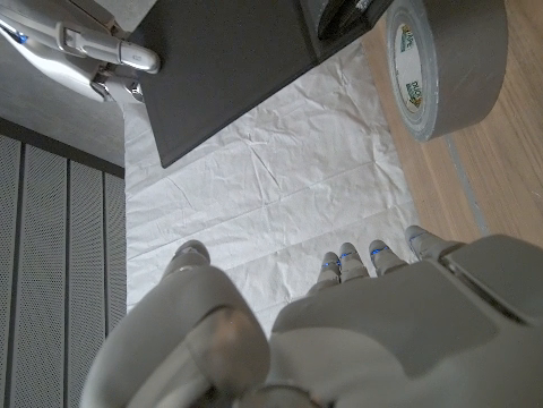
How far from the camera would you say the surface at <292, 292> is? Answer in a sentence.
The surface at <292, 292> lies at roughly 23.4 inches from the camera.
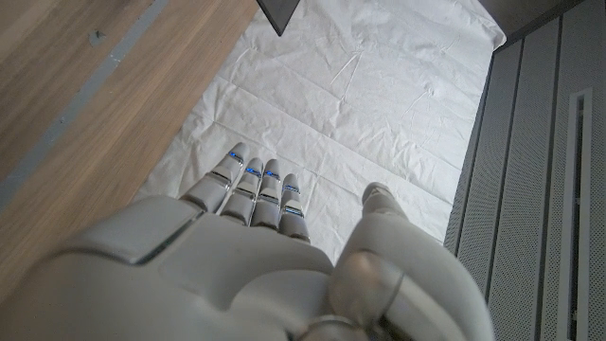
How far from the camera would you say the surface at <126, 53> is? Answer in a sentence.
The surface at <126, 53> lies at roughly 9.8 inches from the camera.
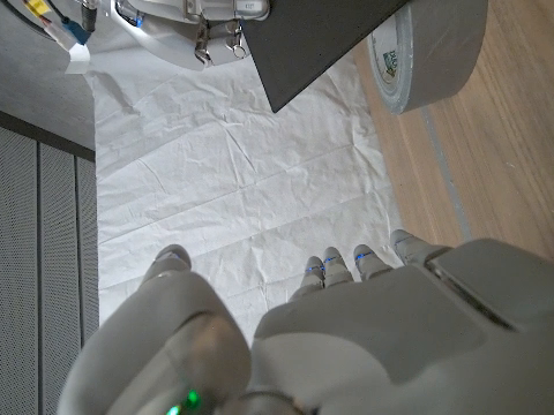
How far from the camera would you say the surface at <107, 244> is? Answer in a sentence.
The surface at <107, 244> lies at roughly 29.4 inches from the camera.
